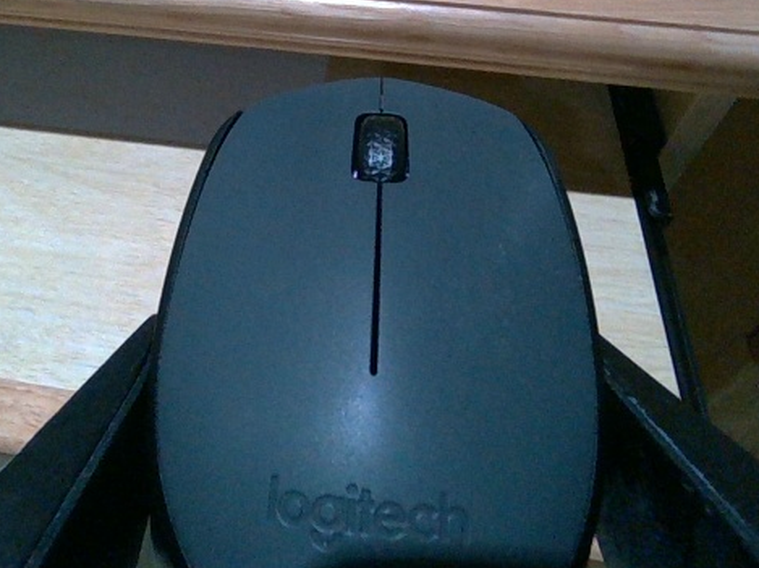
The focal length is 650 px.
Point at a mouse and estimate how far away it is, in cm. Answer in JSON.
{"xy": [374, 389], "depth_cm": 7.6}
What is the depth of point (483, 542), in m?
0.068
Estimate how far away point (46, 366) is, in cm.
21.3
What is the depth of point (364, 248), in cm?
8.6
